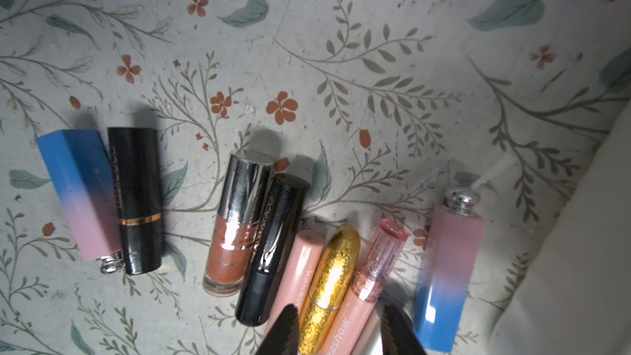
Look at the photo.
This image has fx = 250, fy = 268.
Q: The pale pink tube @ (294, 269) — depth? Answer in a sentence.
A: I'd estimate 139 mm.
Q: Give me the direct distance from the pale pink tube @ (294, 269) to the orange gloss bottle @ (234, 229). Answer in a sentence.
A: I get 38 mm.
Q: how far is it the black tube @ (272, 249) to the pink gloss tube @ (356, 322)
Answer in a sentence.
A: They're about 61 mm apart.
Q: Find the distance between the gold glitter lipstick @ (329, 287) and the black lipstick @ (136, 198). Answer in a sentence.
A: My estimate is 117 mm.
